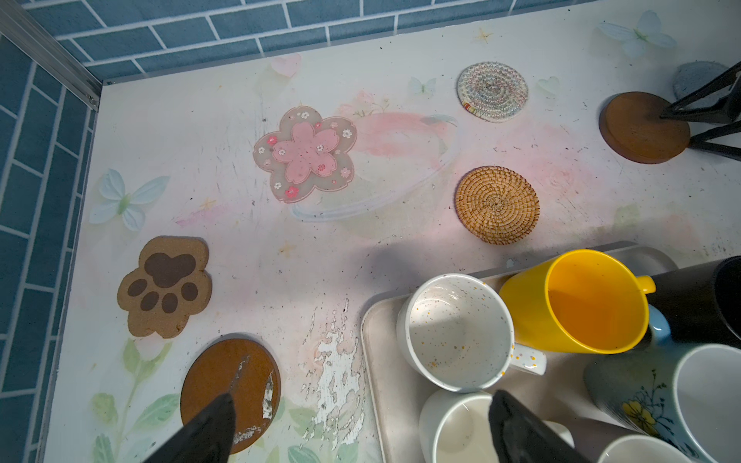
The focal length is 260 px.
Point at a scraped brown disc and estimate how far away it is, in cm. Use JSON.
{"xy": [235, 367], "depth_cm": 29.3}
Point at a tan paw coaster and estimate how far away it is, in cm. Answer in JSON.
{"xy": [166, 290], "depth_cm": 32.9}
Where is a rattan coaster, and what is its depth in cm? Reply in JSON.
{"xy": [498, 208], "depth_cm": 34.4}
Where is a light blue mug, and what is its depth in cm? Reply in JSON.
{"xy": [667, 388], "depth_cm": 19.0}
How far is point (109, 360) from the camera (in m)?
0.309
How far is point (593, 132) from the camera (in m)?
0.375
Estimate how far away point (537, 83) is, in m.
0.404
